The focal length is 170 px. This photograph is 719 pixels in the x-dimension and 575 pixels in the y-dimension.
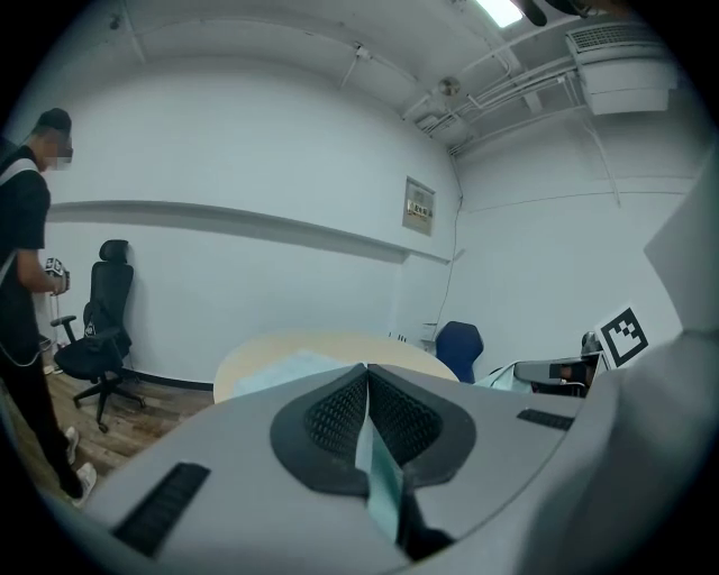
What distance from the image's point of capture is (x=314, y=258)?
1.323 meters

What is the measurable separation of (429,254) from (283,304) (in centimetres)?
149.3

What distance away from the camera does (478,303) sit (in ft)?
5.344

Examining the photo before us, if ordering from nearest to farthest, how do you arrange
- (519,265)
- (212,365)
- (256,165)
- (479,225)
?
1. (256,165)
2. (212,365)
3. (519,265)
4. (479,225)

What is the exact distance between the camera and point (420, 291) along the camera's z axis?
1784mm

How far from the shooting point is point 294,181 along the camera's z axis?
1.037m

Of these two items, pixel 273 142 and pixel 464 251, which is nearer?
pixel 273 142

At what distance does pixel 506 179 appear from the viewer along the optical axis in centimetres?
134.0

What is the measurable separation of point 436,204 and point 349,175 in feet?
3.447

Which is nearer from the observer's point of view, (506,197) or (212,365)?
(212,365)

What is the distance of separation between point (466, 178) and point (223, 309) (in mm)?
2914

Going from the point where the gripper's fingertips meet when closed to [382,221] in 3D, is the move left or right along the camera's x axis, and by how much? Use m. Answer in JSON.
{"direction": "right", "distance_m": 0.168}

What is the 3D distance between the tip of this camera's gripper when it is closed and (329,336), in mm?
906

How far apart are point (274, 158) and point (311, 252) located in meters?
0.748

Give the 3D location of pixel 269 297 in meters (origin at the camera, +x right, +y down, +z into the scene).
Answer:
(-0.703, 0.094, 1.185)

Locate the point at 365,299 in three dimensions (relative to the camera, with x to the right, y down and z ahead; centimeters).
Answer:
(3.4, 13.8, 158.5)

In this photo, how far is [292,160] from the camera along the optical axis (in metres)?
1.002

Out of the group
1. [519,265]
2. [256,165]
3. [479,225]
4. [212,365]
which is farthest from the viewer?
[479,225]

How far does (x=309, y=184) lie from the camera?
1.087 meters

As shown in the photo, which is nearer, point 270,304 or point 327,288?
point 270,304

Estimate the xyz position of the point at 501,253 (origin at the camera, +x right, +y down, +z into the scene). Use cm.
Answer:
(143.8, -32.5, 144.4)

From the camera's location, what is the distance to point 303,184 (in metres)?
1.069

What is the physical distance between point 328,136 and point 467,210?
172.6 cm

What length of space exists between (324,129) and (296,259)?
109.3cm

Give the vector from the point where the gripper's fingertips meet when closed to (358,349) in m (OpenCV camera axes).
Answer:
(-0.024, 0.276, 0.710)

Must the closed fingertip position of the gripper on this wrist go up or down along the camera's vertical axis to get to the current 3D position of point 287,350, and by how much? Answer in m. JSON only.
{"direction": "down", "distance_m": 0.244}

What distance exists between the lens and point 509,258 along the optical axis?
1371 mm
